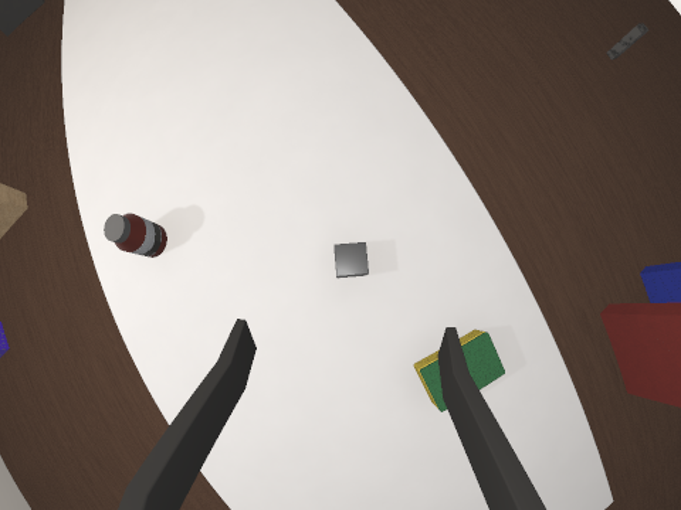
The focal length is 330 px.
Prompt: depth of the cube located at column 351, row 259
(Unit: inches)
Response: 14.1

Prompt: How far off is the sponge located at column 477, row 361 from whoever took this picture (inches)?
Response: 13.5

Prompt: Order the bottle located at column 135, row 234 and point column 73, row 166 by distance to the camera: which is closest?
Response: bottle located at column 135, row 234

Prompt: Is point column 626, row 377 or is point column 155, row 370 the farther one from the camera?
Response: point column 626, row 377

Prompt: How far is point column 270, row 36 from me, looking through this camera (inches)?
Response: 17.0

